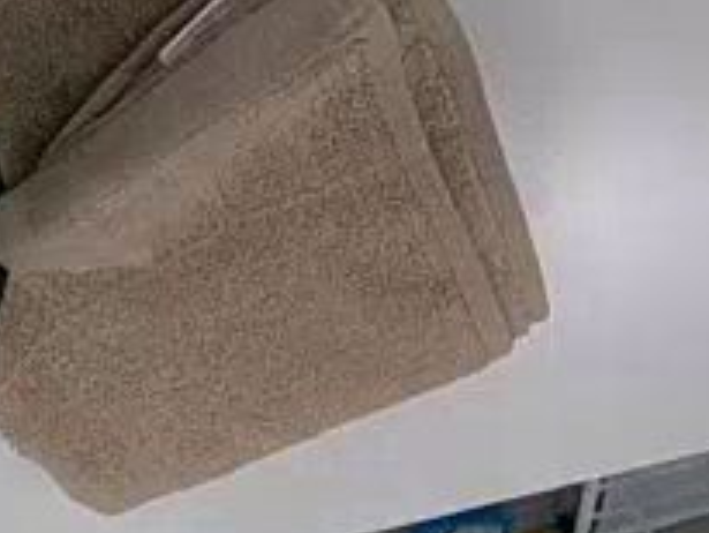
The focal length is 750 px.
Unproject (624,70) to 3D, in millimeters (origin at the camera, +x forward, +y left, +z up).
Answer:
(273, -93, 69)

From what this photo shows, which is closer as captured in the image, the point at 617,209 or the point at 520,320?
the point at 520,320

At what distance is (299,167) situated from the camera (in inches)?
8.14

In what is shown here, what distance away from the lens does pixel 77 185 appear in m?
0.18

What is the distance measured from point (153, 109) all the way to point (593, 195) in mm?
186

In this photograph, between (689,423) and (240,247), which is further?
(689,423)

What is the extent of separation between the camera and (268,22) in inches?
7.31

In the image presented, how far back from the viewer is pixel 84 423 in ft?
0.78

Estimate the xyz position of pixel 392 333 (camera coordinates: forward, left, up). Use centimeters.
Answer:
(25.1, -1.1, -2.2)

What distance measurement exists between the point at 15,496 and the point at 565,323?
9.92 inches

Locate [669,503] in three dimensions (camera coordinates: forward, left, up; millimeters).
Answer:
(2045, -790, -601)

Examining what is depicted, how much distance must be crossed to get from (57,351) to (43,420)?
0.094 ft

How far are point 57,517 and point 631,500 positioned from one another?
1.89m

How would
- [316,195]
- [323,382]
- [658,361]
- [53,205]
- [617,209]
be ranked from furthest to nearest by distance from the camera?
1. [658,361]
2. [617,209]
3. [323,382]
4. [316,195]
5. [53,205]

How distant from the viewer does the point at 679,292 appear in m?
0.35

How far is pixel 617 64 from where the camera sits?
270 mm

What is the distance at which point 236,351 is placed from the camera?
0.24 metres

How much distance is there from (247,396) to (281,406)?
0.045ft

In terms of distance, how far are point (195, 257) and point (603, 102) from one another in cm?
15.8

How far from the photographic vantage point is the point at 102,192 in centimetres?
18.2

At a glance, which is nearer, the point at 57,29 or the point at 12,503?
the point at 57,29

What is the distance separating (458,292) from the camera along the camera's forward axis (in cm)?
24.5

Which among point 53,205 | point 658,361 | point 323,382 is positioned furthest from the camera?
point 658,361
